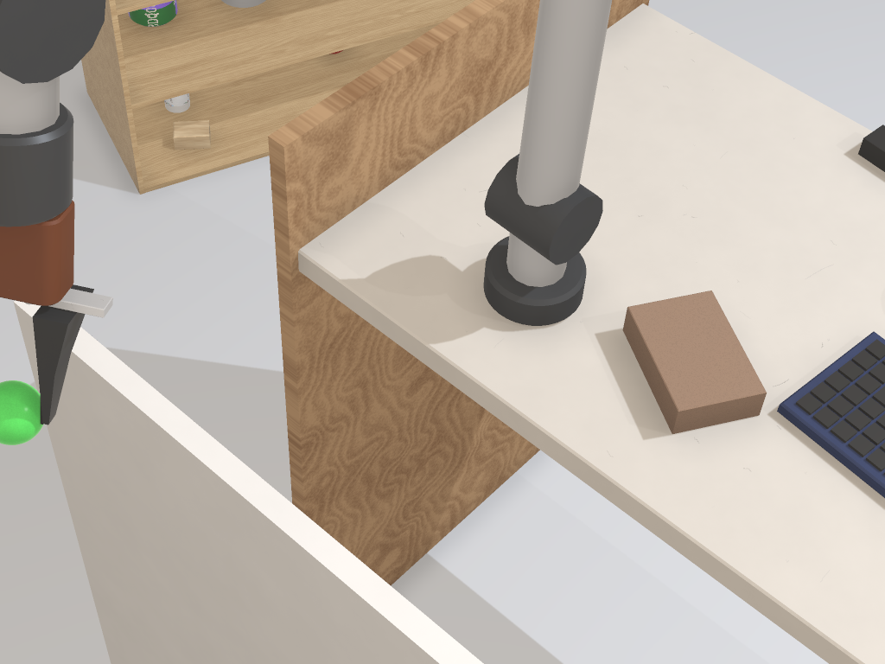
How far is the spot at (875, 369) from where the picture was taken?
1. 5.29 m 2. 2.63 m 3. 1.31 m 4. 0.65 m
3
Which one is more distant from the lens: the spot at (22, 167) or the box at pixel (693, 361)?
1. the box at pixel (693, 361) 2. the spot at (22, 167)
1
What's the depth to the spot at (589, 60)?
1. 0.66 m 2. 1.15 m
2
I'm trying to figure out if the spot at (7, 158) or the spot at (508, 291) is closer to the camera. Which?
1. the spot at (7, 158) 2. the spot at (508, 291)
1
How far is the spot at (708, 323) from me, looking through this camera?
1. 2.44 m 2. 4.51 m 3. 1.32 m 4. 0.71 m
3
